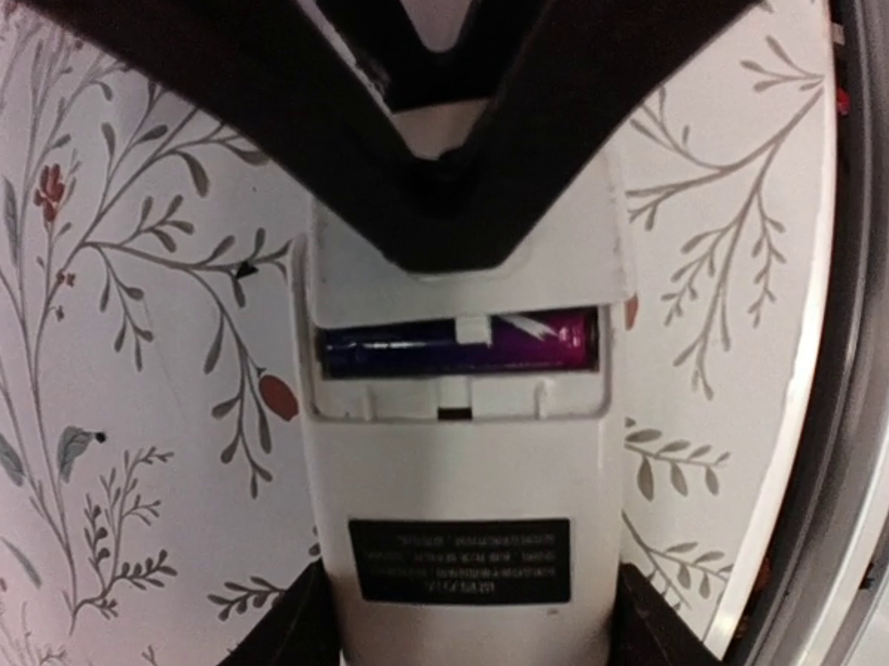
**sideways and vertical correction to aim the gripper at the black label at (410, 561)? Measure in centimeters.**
1.0 centimeters to the left / 1.9 centimeters up

